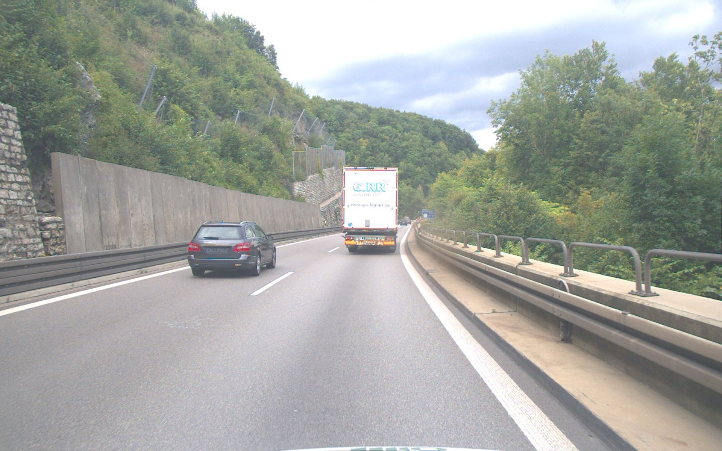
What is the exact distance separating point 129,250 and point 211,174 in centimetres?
2054

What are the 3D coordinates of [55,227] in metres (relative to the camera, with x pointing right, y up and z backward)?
(-7.47, -0.12, -14.58)

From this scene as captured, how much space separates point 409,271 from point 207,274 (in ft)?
21.8

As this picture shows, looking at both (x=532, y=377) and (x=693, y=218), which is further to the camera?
(x=693, y=218)

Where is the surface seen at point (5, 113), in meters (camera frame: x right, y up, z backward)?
(-7.98, 2.29, -13.41)

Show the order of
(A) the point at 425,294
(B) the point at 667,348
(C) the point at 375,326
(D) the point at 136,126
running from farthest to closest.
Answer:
(D) the point at 136,126, (A) the point at 425,294, (C) the point at 375,326, (B) the point at 667,348

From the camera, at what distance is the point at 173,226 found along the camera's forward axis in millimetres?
22947

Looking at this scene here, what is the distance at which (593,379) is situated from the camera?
5.45 m

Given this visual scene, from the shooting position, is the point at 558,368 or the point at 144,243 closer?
the point at 558,368

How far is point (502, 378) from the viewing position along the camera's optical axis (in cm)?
606

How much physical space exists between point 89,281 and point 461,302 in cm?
934

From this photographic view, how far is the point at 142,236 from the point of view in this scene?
19898 mm

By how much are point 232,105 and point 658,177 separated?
53.5 meters

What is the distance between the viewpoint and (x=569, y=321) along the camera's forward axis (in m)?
6.93

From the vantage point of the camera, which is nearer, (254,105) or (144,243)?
(144,243)

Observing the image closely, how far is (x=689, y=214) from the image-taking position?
57.1 feet

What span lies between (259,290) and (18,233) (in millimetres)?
5246

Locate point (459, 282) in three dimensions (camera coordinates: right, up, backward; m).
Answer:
(2.20, -1.36, -14.38)

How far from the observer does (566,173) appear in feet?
178

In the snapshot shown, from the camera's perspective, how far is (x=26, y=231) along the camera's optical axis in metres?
13.4

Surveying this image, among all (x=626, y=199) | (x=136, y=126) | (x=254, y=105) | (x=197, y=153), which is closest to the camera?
(x=626, y=199)

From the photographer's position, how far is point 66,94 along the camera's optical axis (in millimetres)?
18165

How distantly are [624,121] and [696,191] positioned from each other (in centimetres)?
3316
